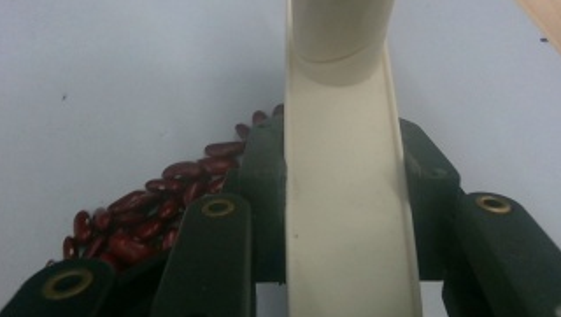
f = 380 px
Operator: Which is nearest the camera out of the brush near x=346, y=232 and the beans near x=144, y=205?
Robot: The brush
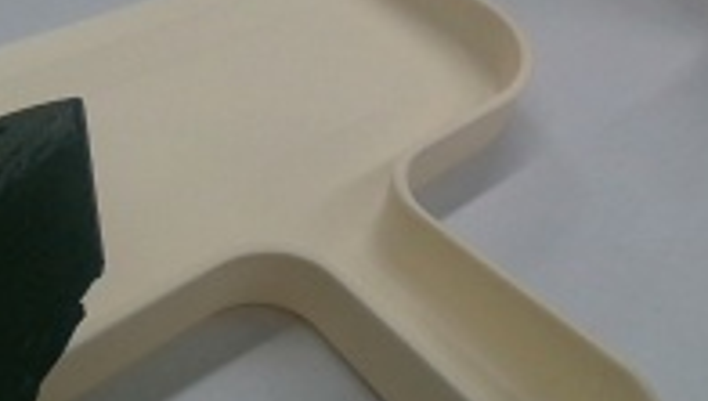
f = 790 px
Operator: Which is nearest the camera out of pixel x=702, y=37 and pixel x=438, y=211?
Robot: Pixel x=438, y=211
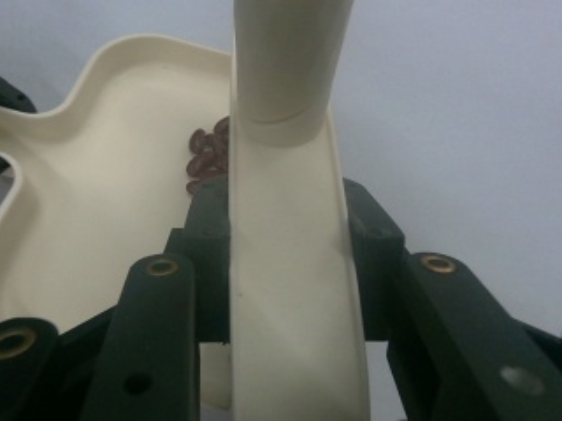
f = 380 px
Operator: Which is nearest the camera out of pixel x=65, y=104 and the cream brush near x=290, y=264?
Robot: The cream brush near x=290, y=264
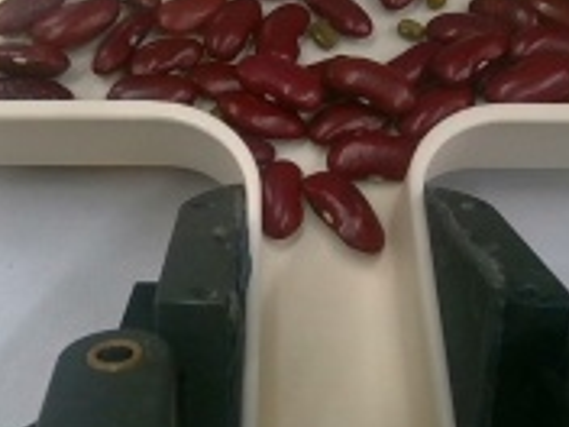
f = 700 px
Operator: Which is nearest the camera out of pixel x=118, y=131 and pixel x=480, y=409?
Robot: Pixel x=480, y=409
